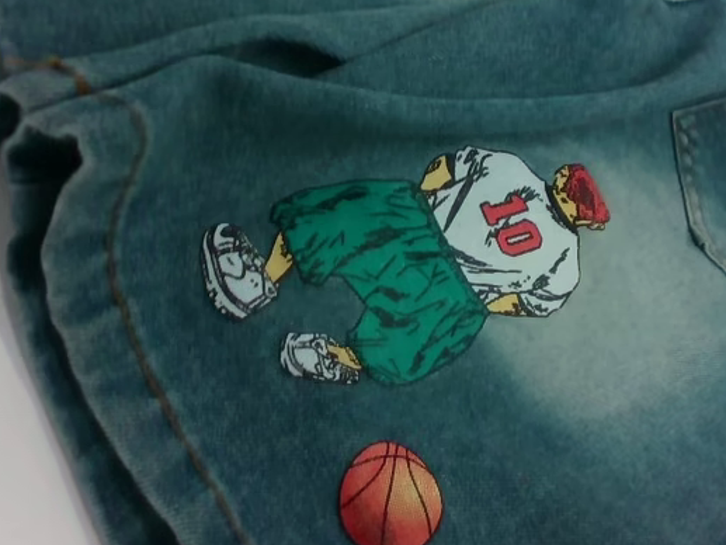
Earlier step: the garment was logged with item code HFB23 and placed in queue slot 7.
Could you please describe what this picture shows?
It shows a close-up of a faded blue-green denim garment printed with a cartoon figure in a white numbered shirt, green shorts and a red cap, with a basketball printed nearby.
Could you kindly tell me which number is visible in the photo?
10
How far is the shorts at x=77, y=340 from where the picture was taken? I need it in centimeters. Just the number.
18.1
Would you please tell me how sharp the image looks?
Slightly soft and blurry
Could you estimate how far the point at x=399, y=344 is from the camera? I need it in centimeters. Just the number.
23.3
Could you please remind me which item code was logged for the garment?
HFB23
